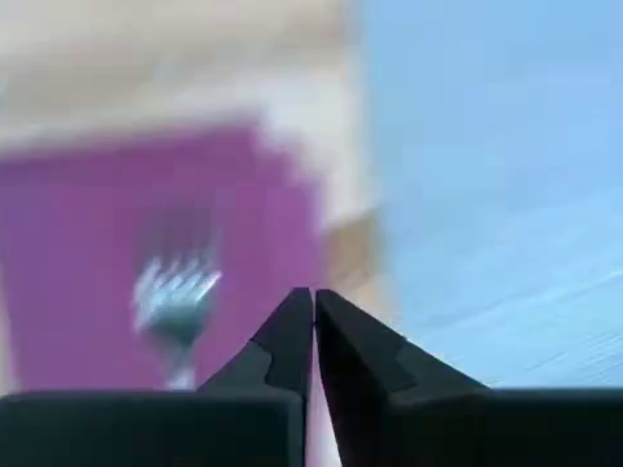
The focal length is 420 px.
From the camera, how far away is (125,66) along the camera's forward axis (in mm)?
161

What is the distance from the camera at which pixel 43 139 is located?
15.2 cm

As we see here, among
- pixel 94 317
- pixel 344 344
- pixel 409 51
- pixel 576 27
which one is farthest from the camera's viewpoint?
pixel 576 27

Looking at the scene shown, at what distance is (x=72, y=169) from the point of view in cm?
15.7

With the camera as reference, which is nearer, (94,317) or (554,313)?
(94,317)

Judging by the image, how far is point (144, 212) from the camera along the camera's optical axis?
0.555 feet

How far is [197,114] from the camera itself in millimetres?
175

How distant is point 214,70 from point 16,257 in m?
0.11

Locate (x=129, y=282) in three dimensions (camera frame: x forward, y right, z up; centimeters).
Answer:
(17.0, -7.6, -2.0)

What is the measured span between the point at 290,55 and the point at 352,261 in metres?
0.10

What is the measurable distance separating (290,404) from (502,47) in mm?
256

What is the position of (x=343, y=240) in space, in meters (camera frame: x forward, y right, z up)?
(0.210, 0.015, -0.004)

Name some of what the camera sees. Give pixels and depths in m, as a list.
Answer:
- fork (174, 286): 0.178 m

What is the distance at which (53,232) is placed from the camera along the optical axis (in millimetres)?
157

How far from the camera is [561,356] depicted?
0.947 ft

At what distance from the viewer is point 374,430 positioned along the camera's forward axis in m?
0.06

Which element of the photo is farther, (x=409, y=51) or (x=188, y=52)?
(x=409, y=51)

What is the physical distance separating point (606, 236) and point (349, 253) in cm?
19.4
